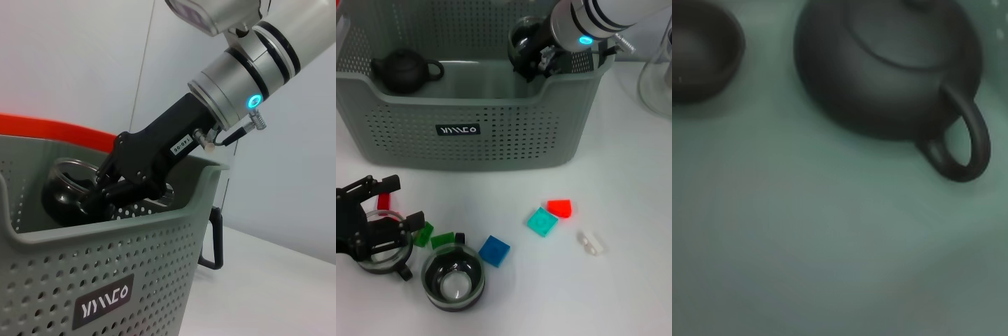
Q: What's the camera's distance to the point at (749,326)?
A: Looking through the camera, the point at (749,326) is about 312 millimetres away.
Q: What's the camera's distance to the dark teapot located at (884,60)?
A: Looking through the camera, the dark teapot located at (884,60) is about 335 millimetres away.
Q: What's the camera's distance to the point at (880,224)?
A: Looking through the camera, the point at (880,224) is about 347 millimetres away.
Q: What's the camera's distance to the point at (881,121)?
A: Looking through the camera, the point at (881,121) is about 343 millimetres away.
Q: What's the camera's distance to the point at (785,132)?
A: Looking through the camera, the point at (785,132) is about 359 millimetres away.
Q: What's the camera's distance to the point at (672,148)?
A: Looking through the camera, the point at (672,148) is about 342 millimetres away.
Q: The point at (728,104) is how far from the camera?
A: The depth of the point at (728,104) is 359 millimetres.
